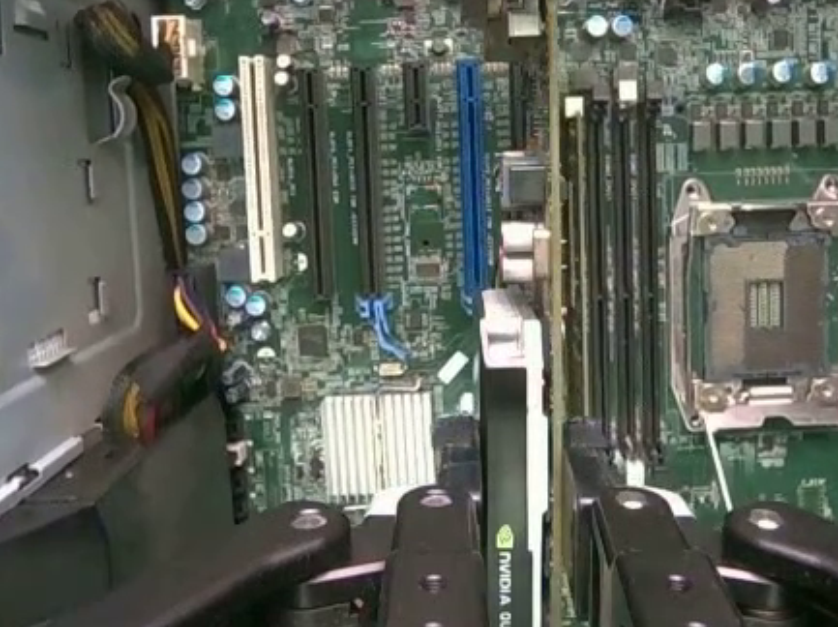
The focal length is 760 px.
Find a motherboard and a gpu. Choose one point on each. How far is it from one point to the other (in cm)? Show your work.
Motherboard: at (411, 217), depth ≈ 30.4 cm
Gpu: at (515, 507), depth ≈ 12.9 cm
Gap across the image ≈ 5.8 cm
Depth gap = 30.4 - 12.9 = 17.5 cm
Straight-line distance = sqrt(gap across the image^2 + depth gap^2) = sqrt(5.8^2 + 17.5^2) = 18.4 cm
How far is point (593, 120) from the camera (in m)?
0.293
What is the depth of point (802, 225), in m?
0.305
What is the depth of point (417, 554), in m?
0.091
